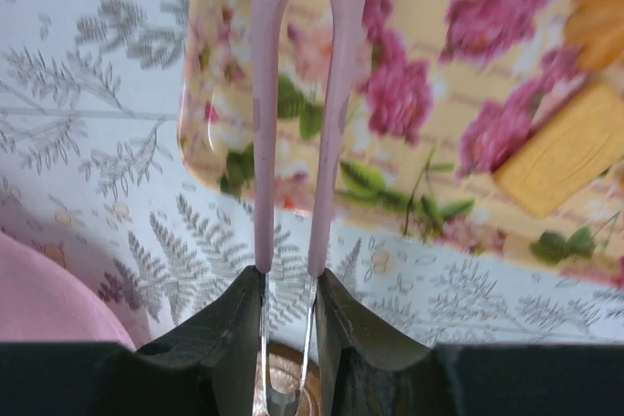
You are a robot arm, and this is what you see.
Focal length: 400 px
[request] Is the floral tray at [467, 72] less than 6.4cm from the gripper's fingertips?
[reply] No.
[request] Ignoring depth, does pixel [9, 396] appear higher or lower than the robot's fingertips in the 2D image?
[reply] Lower.
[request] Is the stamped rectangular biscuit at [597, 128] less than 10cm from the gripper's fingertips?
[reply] No.
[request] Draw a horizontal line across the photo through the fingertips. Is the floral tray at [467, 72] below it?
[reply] No.
